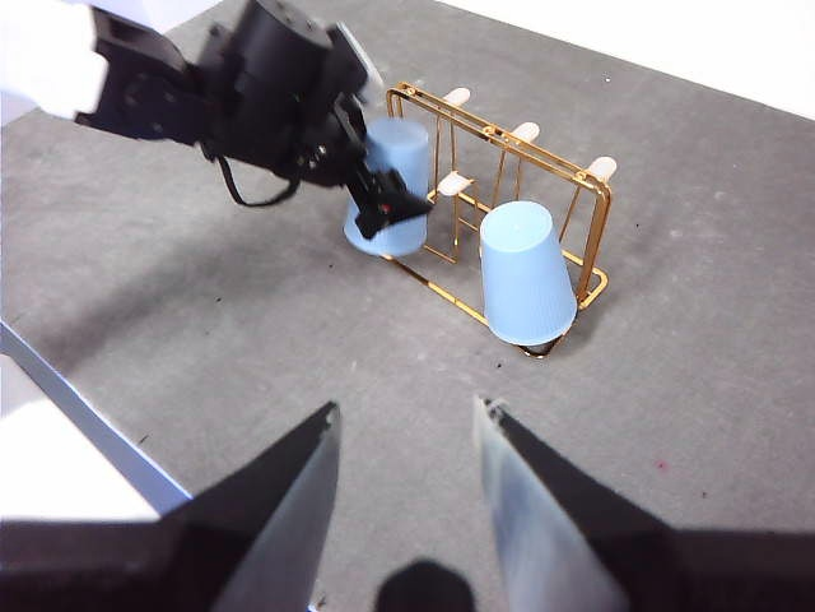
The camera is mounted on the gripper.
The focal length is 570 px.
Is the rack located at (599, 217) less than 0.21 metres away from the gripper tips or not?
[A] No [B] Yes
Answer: A
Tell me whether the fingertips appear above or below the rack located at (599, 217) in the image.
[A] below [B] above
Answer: A
